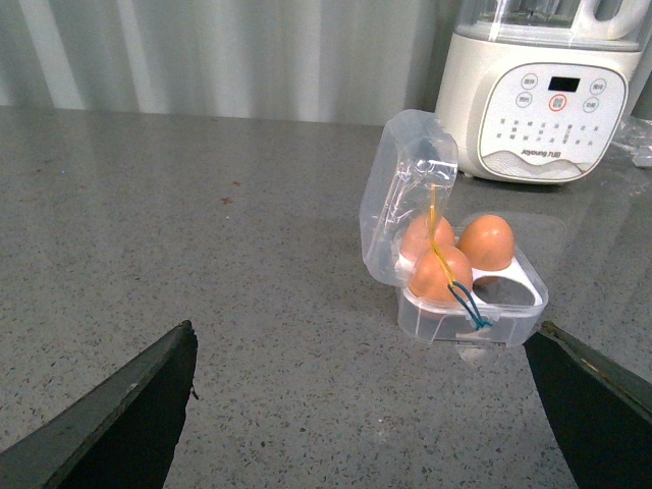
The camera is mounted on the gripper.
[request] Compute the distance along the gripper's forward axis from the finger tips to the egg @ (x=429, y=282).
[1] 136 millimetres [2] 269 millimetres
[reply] 1
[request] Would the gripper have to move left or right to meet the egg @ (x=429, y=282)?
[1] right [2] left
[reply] 1
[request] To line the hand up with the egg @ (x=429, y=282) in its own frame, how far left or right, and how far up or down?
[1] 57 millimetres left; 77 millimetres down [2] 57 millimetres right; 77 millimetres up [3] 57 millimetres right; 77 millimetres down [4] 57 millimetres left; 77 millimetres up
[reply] 3
